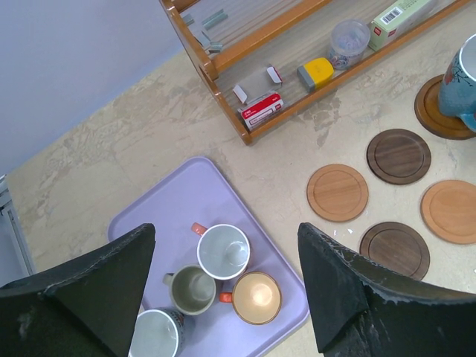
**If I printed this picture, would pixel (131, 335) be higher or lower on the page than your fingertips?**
lower

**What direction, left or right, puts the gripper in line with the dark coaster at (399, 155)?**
right

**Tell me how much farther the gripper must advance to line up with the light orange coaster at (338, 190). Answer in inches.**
about 8.0 inches

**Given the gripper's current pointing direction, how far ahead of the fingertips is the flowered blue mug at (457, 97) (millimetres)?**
about 253 millimetres

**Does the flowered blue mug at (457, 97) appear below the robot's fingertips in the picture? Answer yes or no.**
no

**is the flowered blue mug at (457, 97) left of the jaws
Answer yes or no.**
no

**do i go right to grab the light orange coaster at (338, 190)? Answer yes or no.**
yes

